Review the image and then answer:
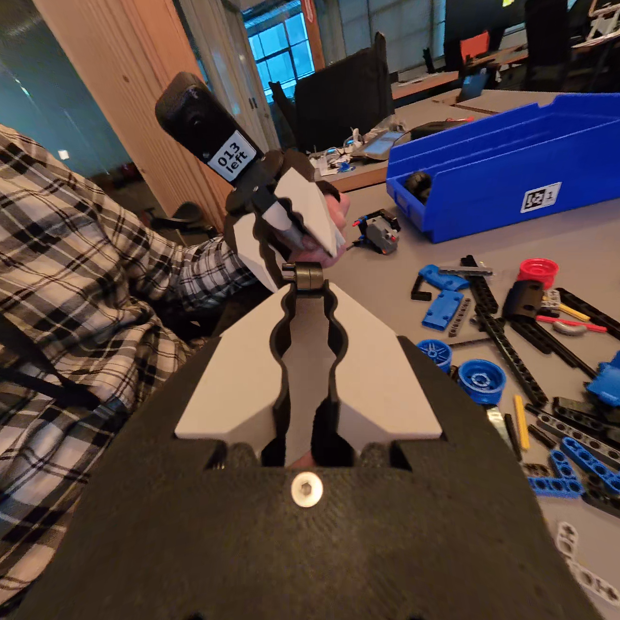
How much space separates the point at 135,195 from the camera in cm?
296.5

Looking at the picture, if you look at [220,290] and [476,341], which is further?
[220,290]

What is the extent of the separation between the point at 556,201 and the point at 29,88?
12.475 ft

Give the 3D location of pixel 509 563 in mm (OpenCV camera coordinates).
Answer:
(32, 40, 41)

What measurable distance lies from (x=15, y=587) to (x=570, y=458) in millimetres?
397

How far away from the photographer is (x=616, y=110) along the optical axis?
35.5 cm

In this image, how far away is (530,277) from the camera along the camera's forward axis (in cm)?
26.5

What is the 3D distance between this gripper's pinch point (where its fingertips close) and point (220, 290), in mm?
299

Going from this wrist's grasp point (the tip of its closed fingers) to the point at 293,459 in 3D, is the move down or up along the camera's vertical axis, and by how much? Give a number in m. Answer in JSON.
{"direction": "down", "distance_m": 0.136}

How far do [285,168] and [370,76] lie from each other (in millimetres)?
955

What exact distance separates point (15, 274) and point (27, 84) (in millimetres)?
3538

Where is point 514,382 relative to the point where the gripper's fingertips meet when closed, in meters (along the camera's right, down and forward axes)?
(0.163, 0.073, 0.055)

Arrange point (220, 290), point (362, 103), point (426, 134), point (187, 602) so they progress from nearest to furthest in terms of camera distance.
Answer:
point (187, 602)
point (220, 290)
point (426, 134)
point (362, 103)

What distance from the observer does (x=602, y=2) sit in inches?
73.30

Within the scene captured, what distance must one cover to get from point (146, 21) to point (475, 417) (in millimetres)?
747

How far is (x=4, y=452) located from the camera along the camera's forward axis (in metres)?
0.183

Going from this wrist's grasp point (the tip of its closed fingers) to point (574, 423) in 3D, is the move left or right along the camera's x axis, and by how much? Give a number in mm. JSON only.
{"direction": "right", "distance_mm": 174}

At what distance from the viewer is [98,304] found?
0.934 feet

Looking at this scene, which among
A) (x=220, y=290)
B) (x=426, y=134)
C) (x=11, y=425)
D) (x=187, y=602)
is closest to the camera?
(x=187, y=602)

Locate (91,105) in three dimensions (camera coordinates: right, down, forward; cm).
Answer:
(-216.2, -202.4, 257.4)

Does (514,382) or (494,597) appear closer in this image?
(494,597)

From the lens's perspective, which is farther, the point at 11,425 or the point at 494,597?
the point at 11,425

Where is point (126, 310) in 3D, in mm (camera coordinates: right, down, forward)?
(-221, 0, 313)

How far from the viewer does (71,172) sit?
1.060 ft

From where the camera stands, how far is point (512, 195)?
338mm

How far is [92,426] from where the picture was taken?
23.0 centimetres

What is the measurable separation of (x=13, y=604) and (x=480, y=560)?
13.63 inches
